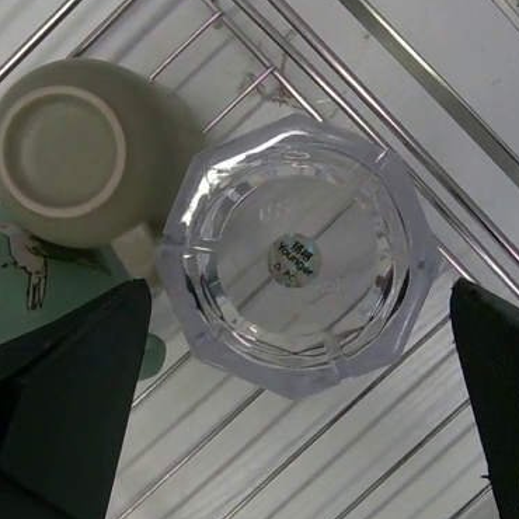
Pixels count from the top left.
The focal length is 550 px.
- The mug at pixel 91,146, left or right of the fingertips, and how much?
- Left 6.1 centimetres
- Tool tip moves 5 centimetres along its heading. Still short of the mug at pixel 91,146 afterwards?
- No
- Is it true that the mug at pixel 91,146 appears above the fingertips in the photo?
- Yes
